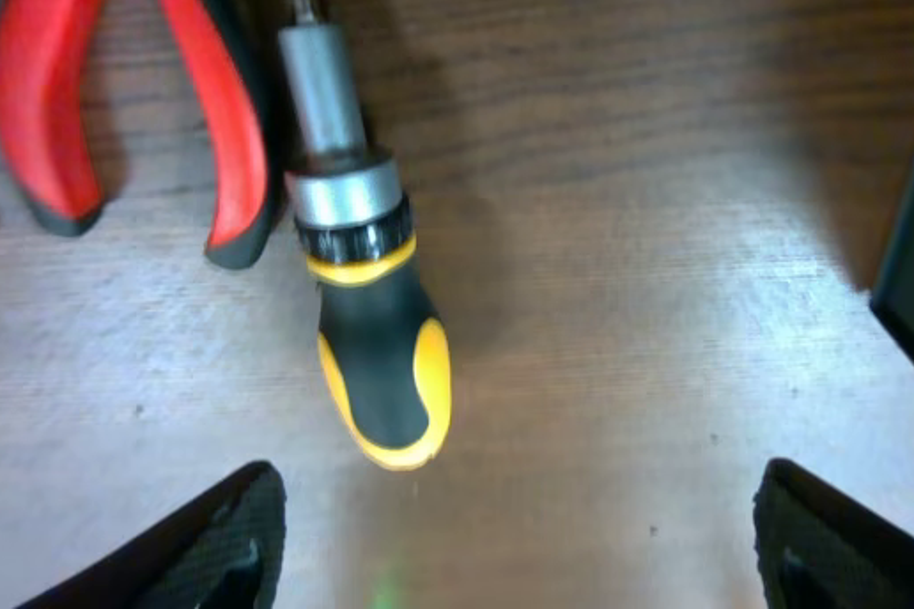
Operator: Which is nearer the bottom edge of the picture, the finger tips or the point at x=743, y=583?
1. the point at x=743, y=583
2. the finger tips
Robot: 1. the point at x=743, y=583
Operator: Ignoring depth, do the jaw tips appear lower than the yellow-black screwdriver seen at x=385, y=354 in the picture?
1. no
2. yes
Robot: 2. yes
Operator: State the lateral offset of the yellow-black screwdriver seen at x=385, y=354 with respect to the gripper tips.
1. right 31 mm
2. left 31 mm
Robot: 2. left 31 mm
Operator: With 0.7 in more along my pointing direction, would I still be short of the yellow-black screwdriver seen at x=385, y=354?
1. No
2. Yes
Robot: 2. Yes
